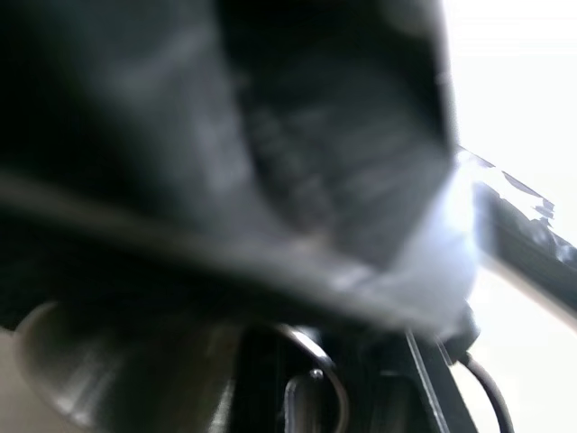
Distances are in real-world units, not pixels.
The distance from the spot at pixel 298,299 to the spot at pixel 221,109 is 0.04 metres.
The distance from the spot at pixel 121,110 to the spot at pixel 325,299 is 0.05 metres.
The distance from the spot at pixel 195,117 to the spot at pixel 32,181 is 0.03 metres.
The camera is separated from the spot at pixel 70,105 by 0.06 metres.
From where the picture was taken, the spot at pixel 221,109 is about 0.07 metres away.
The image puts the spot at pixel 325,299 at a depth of 0.06 metres.
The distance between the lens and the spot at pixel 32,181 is 0.06 metres.
